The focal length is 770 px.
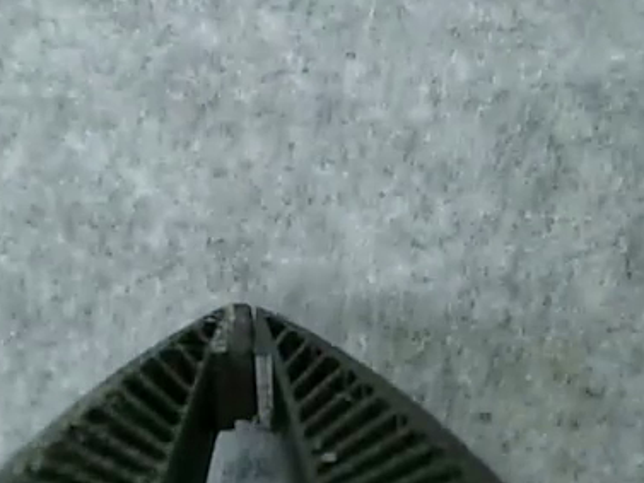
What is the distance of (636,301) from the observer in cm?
14.1

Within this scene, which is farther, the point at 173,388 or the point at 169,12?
the point at 169,12

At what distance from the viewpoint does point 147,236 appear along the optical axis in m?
0.134

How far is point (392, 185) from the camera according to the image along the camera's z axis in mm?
138

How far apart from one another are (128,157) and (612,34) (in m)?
0.090

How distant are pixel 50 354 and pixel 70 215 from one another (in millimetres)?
24

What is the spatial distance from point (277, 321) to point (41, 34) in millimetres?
67

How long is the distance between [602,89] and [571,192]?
20 mm

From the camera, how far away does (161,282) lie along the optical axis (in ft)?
0.439

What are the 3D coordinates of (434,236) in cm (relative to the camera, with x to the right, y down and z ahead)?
(2.0, -0.1, 13.8)

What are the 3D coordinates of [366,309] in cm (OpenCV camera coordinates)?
(0.8, 1.2, 13.6)

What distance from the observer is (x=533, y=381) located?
0.454ft

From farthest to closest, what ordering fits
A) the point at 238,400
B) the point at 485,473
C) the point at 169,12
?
1. the point at 169,12
2. the point at 238,400
3. the point at 485,473

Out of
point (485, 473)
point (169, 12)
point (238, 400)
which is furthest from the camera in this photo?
point (169, 12)

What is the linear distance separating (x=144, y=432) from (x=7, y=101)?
0.069 m

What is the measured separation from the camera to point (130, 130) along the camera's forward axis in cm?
13.5

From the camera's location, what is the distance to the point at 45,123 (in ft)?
0.439

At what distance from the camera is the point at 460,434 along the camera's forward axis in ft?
0.450

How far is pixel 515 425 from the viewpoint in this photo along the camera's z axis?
0.138 m

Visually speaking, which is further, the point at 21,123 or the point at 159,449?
the point at 21,123

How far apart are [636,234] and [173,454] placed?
0.302 feet

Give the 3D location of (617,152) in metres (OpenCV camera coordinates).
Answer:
(0.053, -0.016, 0.142)

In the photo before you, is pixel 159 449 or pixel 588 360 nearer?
pixel 159 449
